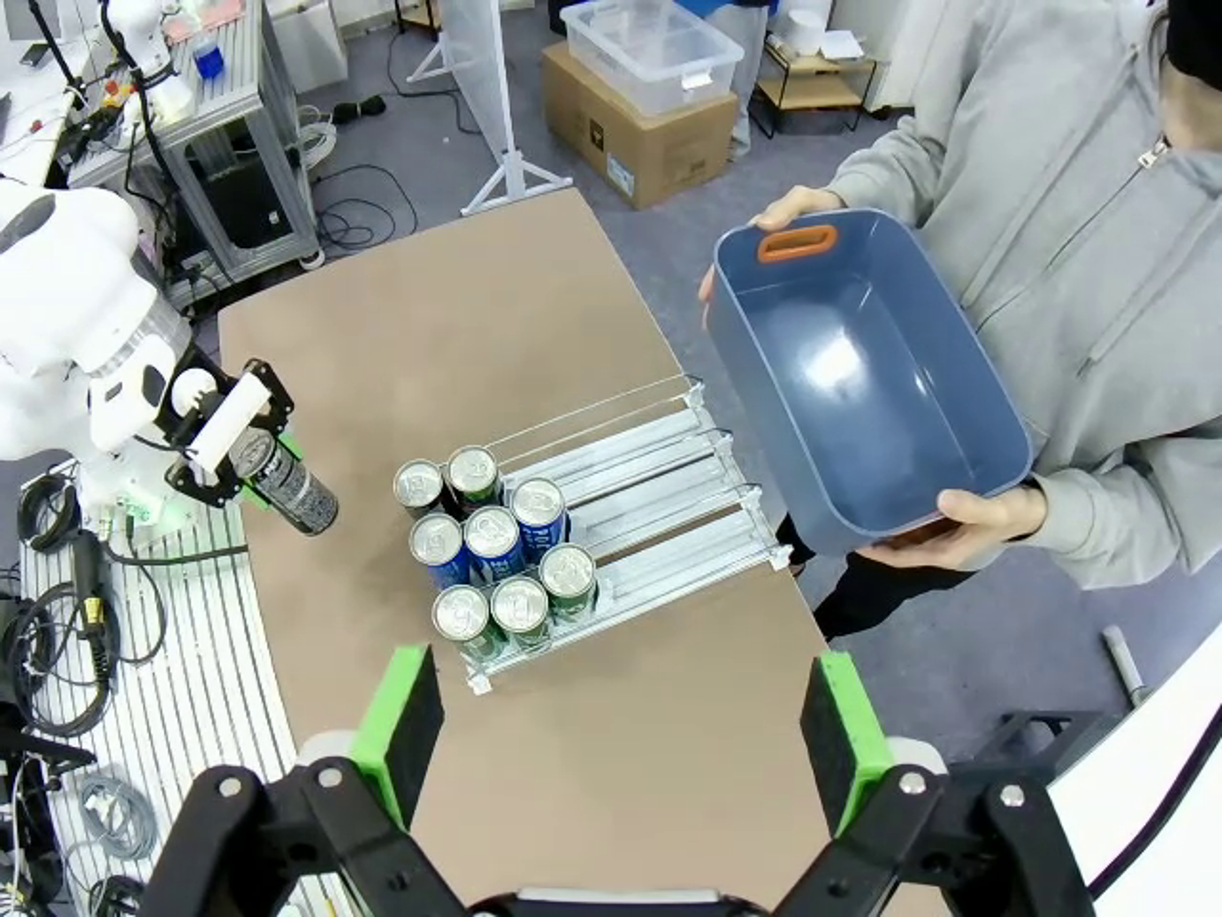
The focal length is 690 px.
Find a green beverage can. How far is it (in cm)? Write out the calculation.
Pixel: (464, 621)
Endpoints: (452, 640), (487, 605)
Size in the image = sqrt((487 - 452)^2 + (640 - 605)^2) = 49 px
Real size: about 4.5 cm
Depth = focal length * real size / size in the image = 690 * 4.5 / 49 = 63.4 cm
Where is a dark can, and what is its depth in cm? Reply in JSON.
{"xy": [273, 472], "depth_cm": 57.5}
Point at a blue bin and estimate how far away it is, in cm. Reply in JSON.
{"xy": [875, 402], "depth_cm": 61.9}
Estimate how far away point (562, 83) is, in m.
2.039
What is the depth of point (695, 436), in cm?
82.8
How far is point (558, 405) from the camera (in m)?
0.852
